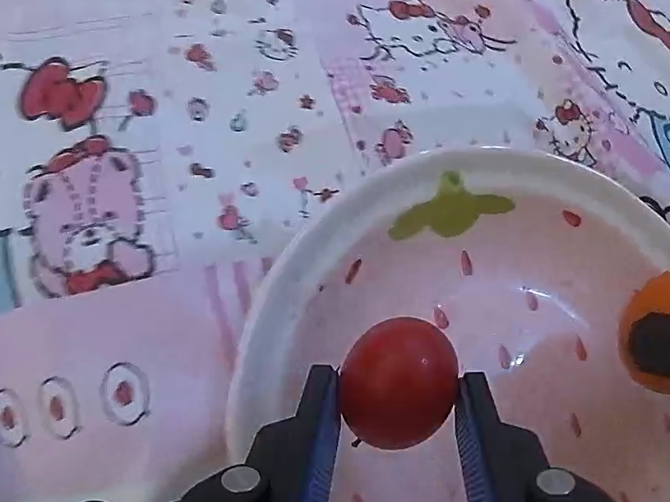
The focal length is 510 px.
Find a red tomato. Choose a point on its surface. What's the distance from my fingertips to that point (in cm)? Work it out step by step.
Where the fingertips would meet: pixel (394, 389), depth ~ 13.1 cm
Red tomato: pixel (399, 373), depth ~ 10.8 cm
Ahead = object depth - fingertip depth = 10.8 - 13.1 = -2.3 cm
Right of the fingertips ~ 0.1 cm
Down from the fingertips ~ -1.0 cm
Distance = sqrt(ahead**2 + right**2 + down**2) = sqrt((-2.3)**2 + 0.1**2 + (-1.0)**2) = 2.5 cm
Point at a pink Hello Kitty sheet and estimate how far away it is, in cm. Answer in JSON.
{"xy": [115, 39], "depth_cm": 18.3}
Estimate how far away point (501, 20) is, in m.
0.236
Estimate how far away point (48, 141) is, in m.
0.155
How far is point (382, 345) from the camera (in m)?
0.111
